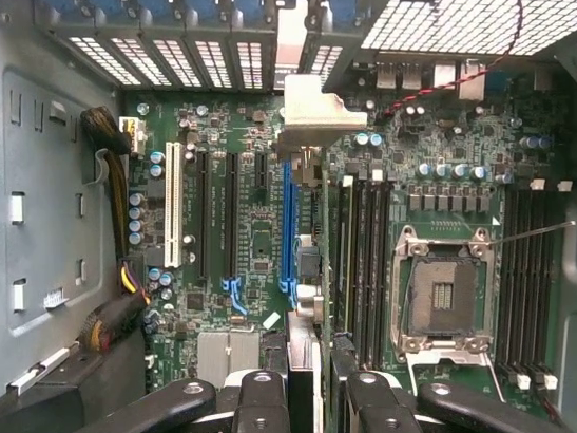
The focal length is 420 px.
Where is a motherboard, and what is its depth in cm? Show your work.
Position in the image: (226, 226)
Edges: (129, 251), (558, 246)
Span in the image = √((558 − 129)² + (251 − 246)²) = 429 px
True span ≈ 31.8 cm
Distance = focal length × true span ÷ span in the image = 420 × 31.8 ÷ 429 = 31.1 cm
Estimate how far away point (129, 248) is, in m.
0.30
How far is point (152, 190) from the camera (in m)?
0.29
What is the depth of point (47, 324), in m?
0.20
